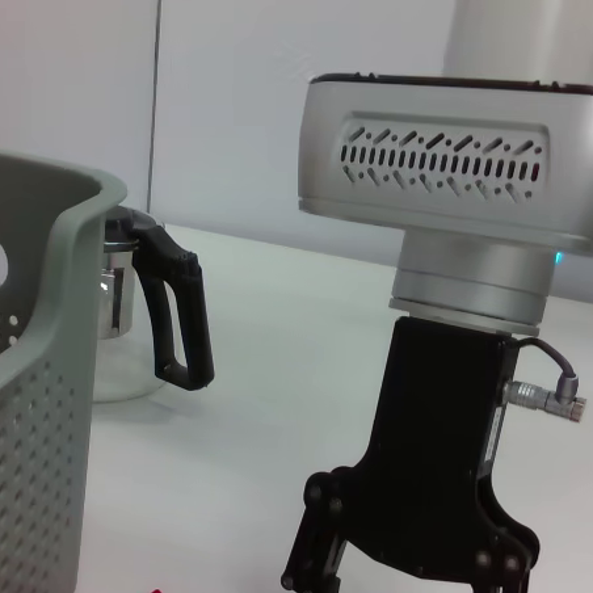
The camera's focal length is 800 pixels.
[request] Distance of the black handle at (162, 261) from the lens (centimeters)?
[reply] 50.0 cm
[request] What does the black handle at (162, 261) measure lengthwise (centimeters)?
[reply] 10.9 cm
